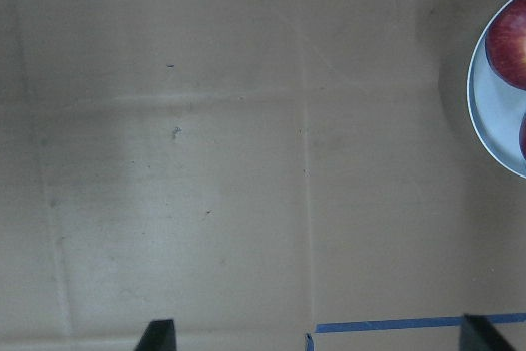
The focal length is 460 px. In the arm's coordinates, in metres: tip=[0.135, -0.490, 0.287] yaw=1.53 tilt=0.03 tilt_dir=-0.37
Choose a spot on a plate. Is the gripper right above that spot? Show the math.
Plate: at (494, 110)
Spot straight below the gripper: (297, 184)
Gap right in the picture ~ 0.184 m
Gap up in the picture ~ 0.068 m
Picture right, in the arm's axes = (cos(yaw), sin(yaw)) = (cos(1.53), sin(1.53)) = (0.041, 0.999)
Picture up, in the arm's axes = (-sin(yaw), cos(yaw)) = (-0.999, 0.041)
Move = gap right * picture right + gap up * picture up = 0.184 * (0.041, 0.999) + 0.068 * (-0.999, 0.041) = (-0.060, 0.187) m
New position = tip + move = (0.135, -0.490) + (-0.060, 0.187) = (0.075, -0.303) m
Length of the move = sqrt((-0.060)**2 + 0.187**2) = 0.196 m
Lined up (within 0.02 m)? 0.196 >= 0.02, so no
